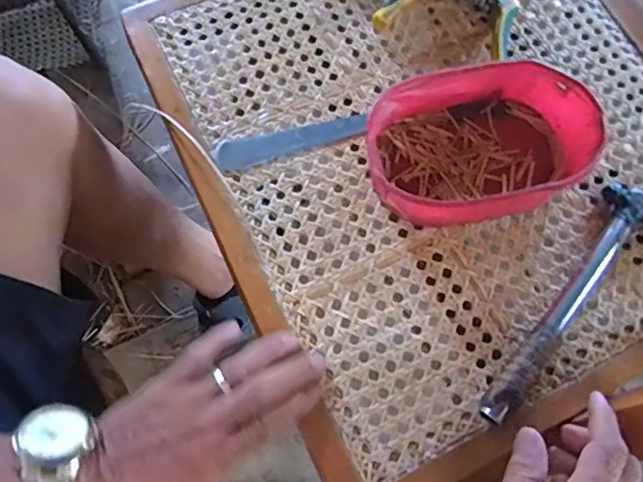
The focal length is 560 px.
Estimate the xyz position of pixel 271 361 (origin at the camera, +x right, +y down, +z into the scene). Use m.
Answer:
(-0.036, 0.088, 0.406)

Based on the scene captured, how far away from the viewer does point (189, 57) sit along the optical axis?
522 mm

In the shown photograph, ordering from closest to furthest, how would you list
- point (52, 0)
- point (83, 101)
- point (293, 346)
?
point (293, 346), point (52, 0), point (83, 101)

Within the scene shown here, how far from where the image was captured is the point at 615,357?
0.436m

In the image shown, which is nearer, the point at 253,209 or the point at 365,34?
the point at 253,209

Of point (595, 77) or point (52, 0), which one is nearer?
point (595, 77)

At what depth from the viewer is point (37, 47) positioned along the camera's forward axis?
3.202ft

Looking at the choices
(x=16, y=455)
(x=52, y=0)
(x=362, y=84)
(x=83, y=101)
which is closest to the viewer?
(x=16, y=455)

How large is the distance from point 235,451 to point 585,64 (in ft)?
1.532

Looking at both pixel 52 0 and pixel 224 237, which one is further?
pixel 52 0

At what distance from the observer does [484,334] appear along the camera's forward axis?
439mm

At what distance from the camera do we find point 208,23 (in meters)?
0.534

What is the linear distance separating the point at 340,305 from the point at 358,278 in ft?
0.087

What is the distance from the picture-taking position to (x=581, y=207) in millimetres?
479

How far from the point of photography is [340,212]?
47.1 centimetres

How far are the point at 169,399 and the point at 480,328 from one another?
0.241m

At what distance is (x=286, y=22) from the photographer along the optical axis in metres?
0.536

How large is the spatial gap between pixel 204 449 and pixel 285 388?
67 millimetres

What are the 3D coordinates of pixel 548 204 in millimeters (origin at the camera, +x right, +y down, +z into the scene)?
(196, -32, 478)

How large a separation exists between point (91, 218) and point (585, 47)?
52.5cm

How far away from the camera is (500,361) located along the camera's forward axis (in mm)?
430

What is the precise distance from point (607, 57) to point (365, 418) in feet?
1.351

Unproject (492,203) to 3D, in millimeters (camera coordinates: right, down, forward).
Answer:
(132, -29, 428)
